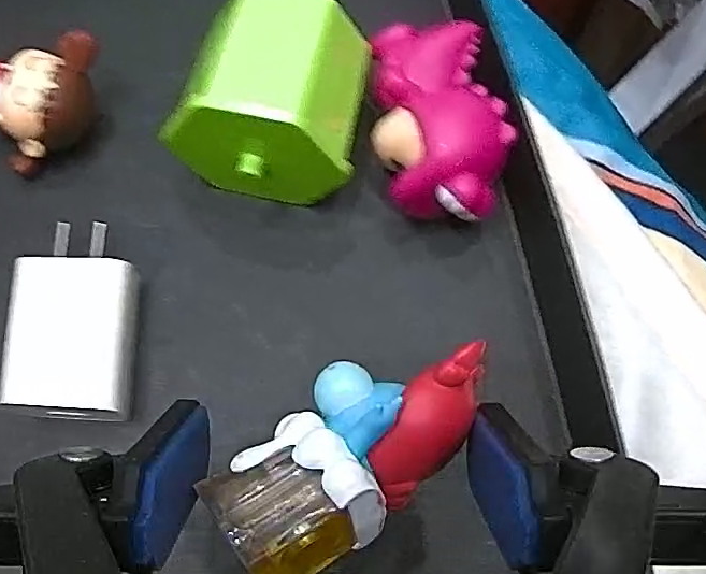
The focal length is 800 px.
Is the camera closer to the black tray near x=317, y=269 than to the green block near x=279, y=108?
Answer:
No
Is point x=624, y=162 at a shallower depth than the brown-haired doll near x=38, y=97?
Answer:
No
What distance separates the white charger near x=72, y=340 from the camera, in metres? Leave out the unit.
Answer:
0.226
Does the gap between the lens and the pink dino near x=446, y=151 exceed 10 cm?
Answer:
Yes
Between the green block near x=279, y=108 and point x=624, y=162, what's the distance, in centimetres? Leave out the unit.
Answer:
13.3
